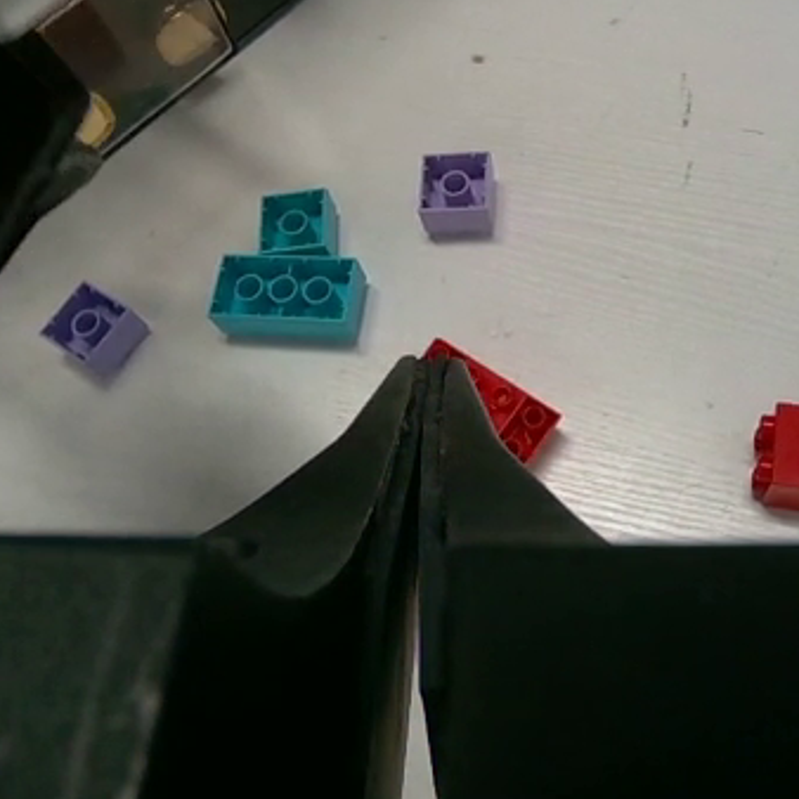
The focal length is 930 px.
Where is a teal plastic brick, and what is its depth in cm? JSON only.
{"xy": [268, 299], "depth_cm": 41.6}
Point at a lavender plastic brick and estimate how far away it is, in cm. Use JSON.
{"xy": [457, 195], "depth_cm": 42.0}
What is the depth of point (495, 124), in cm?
46.3
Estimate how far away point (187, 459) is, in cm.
40.1
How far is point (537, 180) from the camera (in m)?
0.443
